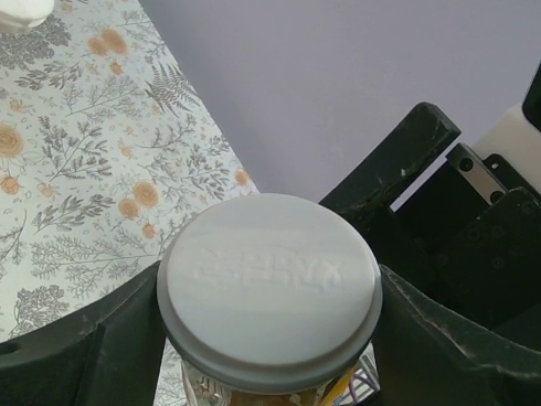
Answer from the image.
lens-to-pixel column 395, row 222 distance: 20.7 cm
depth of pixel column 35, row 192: 48.2 cm
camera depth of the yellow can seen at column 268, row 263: 12.2 cm
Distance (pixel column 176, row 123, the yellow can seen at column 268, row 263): 63.0 cm
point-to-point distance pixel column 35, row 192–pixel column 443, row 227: 44.5 cm
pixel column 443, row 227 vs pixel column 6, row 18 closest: pixel column 6, row 18
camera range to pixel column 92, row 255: 50.1 cm
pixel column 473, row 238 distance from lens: 17.9 cm
